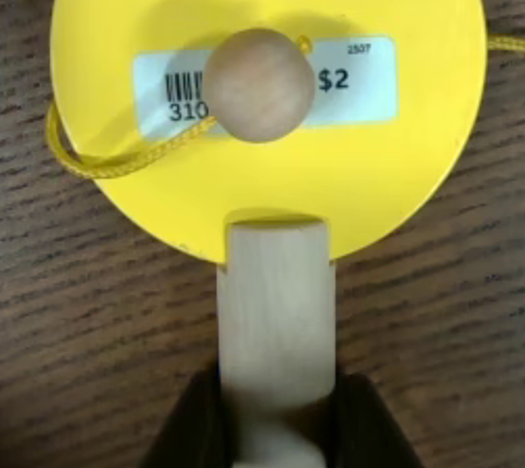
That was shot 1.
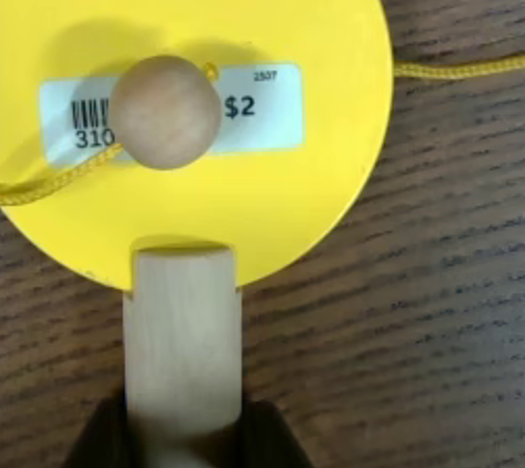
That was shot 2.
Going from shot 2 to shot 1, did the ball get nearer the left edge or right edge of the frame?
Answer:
right edge
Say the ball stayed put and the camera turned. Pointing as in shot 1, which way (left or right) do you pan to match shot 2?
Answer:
right
